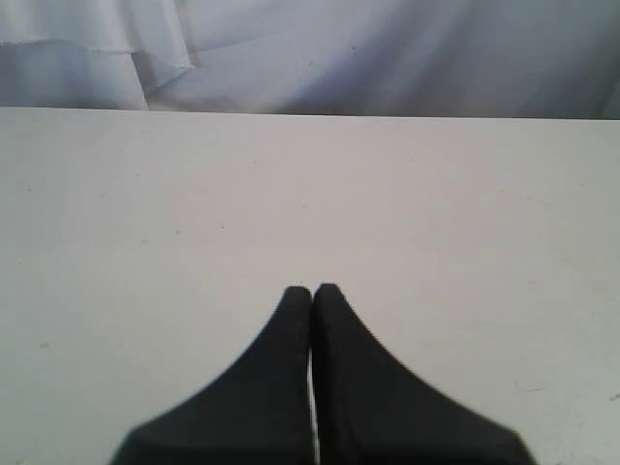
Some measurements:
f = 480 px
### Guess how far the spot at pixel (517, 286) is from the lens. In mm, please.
390mm

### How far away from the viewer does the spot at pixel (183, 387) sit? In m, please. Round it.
0.31m

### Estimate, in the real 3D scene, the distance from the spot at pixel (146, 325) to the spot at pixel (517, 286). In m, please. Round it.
0.29m

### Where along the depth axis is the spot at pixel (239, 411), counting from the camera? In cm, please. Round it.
6cm

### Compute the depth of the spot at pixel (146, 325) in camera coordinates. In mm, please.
357mm

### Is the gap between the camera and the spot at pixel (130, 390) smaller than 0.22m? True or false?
False

